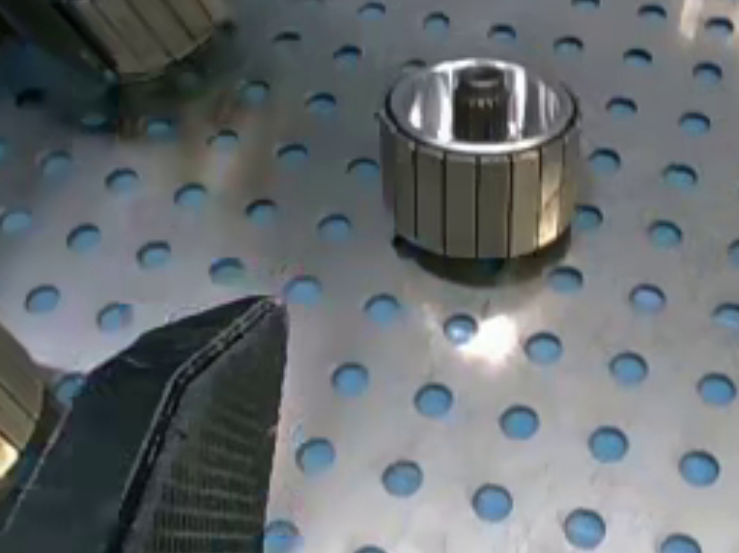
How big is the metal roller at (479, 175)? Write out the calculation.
Physical span ≈ 3.7 cm
Endpoints: (479, 59), (479, 259)
Apparent span = 259 − 59 = 200 px
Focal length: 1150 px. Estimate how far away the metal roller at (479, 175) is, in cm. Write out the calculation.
Depth = focal length × physical span ÷ apparent span = 1150 × 3.7 ÷ 200 = 21.3 cm
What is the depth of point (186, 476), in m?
0.075
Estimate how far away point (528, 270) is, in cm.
21.8
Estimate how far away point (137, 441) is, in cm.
7.2
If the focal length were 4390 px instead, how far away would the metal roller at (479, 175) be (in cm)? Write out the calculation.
Depth = focal length × physical span ÷ apparent span = 4390 × 3.7 ÷ 200 = 81.2 cm
